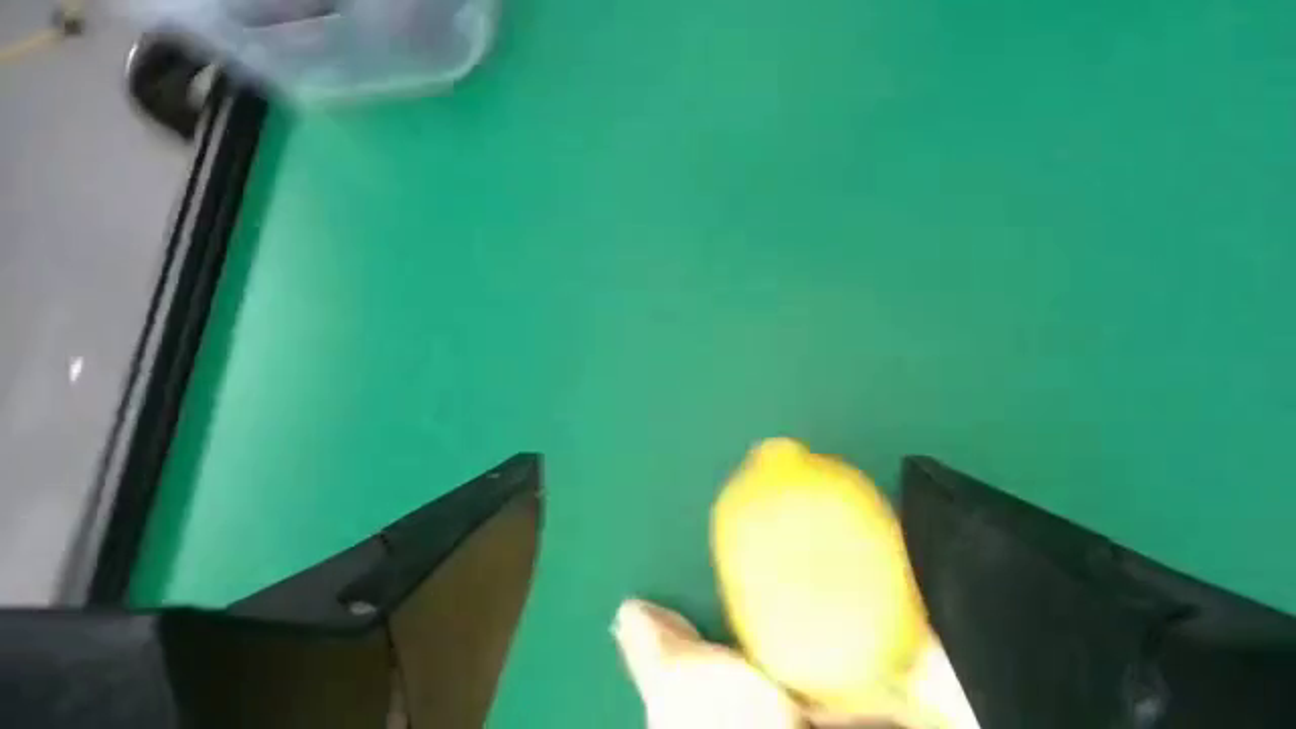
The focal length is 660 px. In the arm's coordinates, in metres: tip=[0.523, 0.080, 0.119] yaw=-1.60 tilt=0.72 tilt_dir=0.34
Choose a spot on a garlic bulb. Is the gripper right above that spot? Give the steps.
Garlic bulb: pixel (679, 665)
Where the gripper would land: (776, 522)
Error right in the picture ≈ -0.032 m
Error up in the picture ≈ -0.039 m
Picture right, in the arm's axes = (cos(yaw), sin(yaw)) = (cos(-1.60), sin(-1.60)) = (-0.029, -1.000)
Picture up, in the arm's axes = (-sin(yaw), cos(yaw)) = (1.000, -0.029)
Move = error right · picture right + error up · picture up = -0.032 · (-0.029, -1.000) + (-0.039) · (1.000, -0.029) = (-0.038, 0.033) m
Goal = tip + move = (0.523, 0.080) + (-0.038, 0.033) = (0.485, 0.113) m
Distance to move = √((-0.038)² + 0.033²) = 0.050 m
Lined up (within 0.02 m)? 0.050 ≥ 0.02, so no
